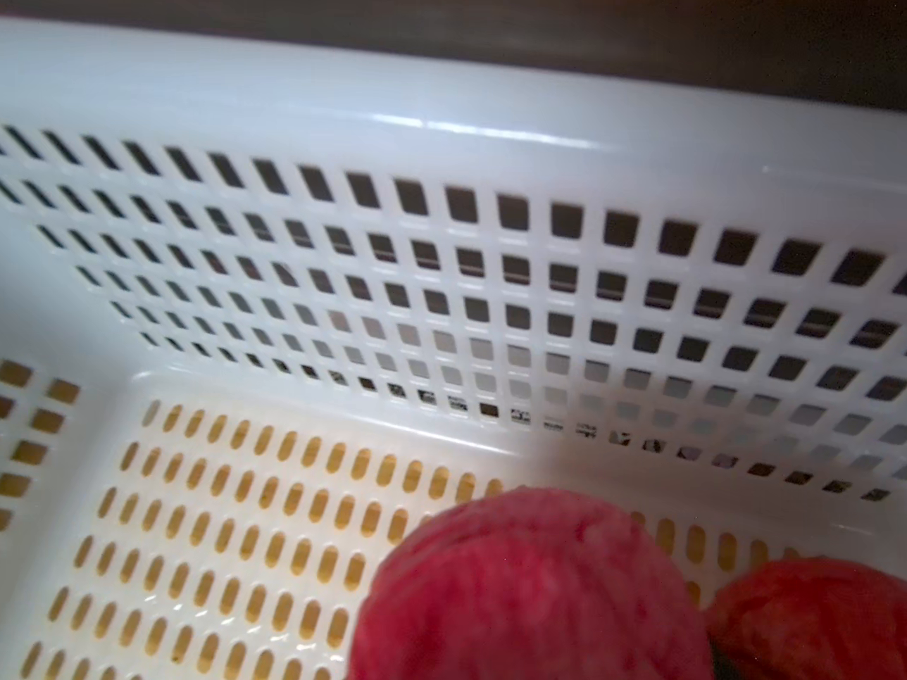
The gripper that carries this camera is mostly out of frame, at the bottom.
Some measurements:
whats the distance gripper tips -> the white basket near (831, 331)
(A) 4.1 centimeters
(B) 8.6 centimeters
B
